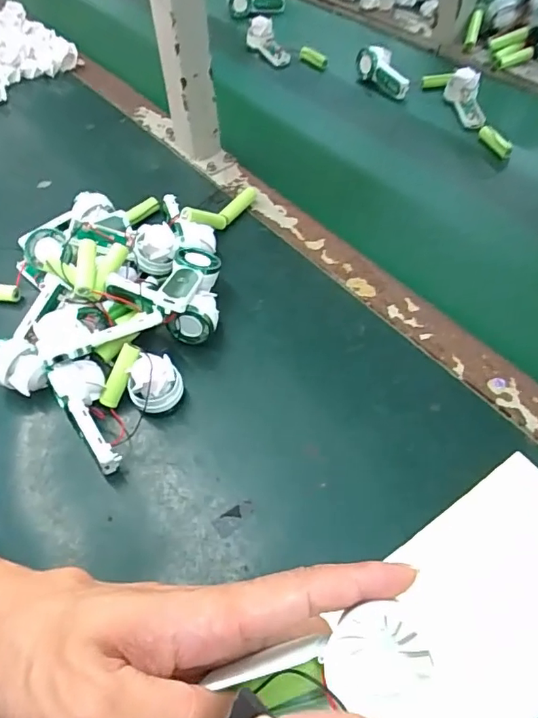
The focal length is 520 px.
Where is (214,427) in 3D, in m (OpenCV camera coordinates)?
(-0.042, 0.052, 0.396)

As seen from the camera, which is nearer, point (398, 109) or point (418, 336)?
point (418, 336)

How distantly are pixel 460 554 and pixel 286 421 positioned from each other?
0.148 metres

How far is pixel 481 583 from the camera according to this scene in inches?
12.58

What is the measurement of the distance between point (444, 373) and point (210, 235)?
250 millimetres

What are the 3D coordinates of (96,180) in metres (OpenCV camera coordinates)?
(-0.207, -0.215, 0.625)

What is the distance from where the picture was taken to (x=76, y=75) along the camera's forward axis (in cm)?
80.8

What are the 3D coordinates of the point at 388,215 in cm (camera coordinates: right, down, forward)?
(15.1, -18.2, 65.6)

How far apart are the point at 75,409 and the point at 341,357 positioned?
211 mm

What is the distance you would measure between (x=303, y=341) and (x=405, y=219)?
0.964ft

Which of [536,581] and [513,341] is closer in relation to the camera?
[536,581]

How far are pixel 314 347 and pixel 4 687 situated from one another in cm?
30.9

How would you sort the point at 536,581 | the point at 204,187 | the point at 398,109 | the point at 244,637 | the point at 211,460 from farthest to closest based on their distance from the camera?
the point at 398,109
the point at 204,187
the point at 211,460
the point at 536,581
the point at 244,637

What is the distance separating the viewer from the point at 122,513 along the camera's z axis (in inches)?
14.17

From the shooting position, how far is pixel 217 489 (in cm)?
36.6

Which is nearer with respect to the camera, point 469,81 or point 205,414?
point 205,414

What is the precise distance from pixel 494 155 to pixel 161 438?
0.500 m

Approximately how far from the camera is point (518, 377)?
0.412 m

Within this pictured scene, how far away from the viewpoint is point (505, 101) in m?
0.700

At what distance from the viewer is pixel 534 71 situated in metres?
0.705

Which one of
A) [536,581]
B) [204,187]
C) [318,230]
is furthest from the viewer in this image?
[204,187]

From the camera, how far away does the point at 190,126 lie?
0.614 metres

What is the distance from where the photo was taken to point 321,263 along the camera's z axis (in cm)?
50.6
